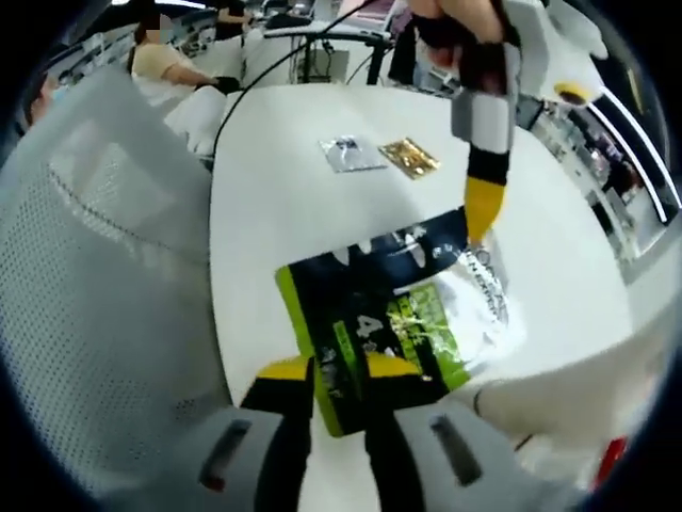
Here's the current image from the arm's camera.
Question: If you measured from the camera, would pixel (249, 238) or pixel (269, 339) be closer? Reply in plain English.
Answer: Should be pixel (269, 339).

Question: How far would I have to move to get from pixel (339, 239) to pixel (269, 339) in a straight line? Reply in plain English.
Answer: Around 8.8 cm.

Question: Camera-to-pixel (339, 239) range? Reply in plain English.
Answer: Its depth is about 16.9 cm.

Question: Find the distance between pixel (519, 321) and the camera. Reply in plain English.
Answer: It's roughly 15.4 cm from the lens.

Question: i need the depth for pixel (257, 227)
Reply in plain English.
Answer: Somewhere near 16.5 cm.

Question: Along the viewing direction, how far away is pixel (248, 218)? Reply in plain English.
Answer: About 16.9 cm.

